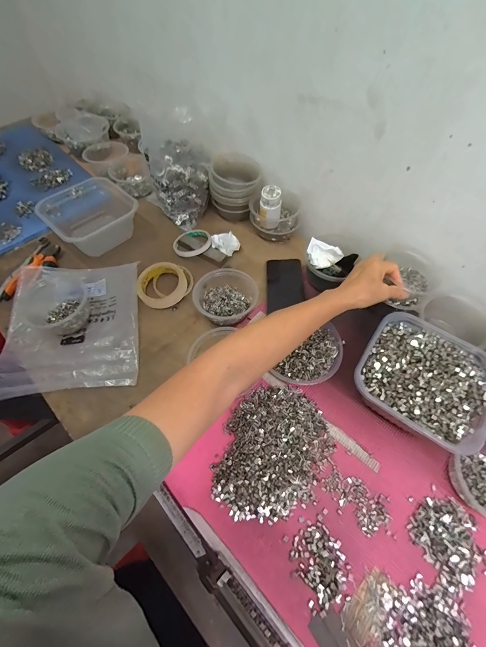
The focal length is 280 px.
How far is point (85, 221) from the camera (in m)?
0.599
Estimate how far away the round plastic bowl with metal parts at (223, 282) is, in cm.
53.9
